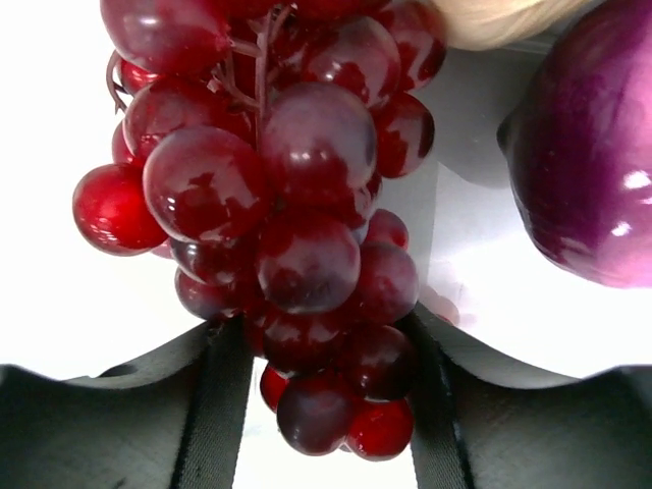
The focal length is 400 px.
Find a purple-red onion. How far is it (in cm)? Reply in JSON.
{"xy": [591, 163], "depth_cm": 8.2}
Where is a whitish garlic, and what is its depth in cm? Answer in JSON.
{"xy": [499, 21], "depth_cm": 8.5}
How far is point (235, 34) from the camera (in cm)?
8.0
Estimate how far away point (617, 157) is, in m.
0.078
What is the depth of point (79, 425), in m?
0.047
